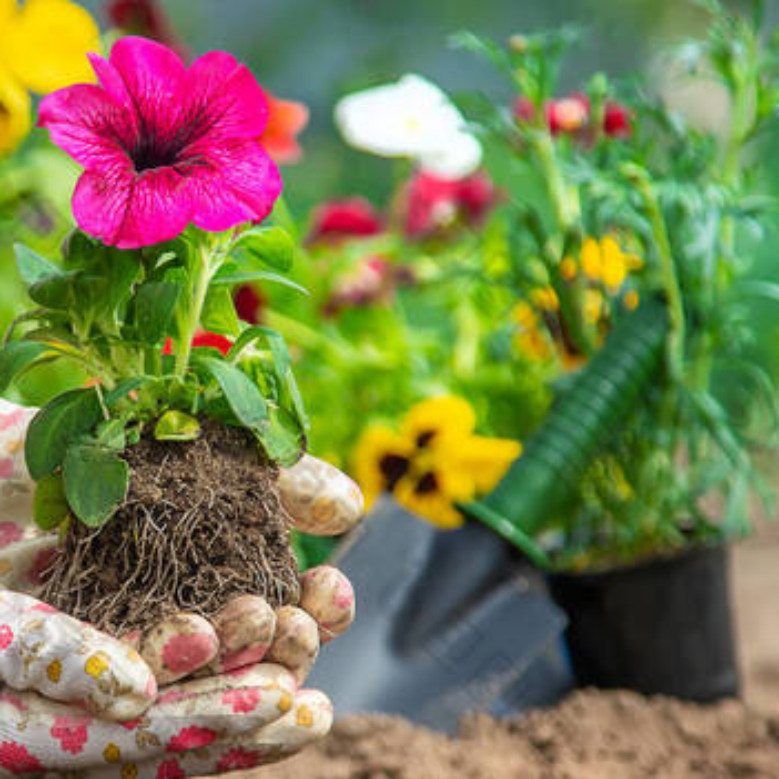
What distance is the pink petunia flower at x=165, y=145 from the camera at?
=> ~26.9 in
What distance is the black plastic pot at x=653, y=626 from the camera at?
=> ~38.0 in
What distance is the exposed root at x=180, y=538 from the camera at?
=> ~27.3 in
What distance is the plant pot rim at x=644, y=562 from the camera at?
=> ~37.6 in
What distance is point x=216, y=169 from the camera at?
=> ~26.5 in
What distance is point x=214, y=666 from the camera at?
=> ~27.4 in
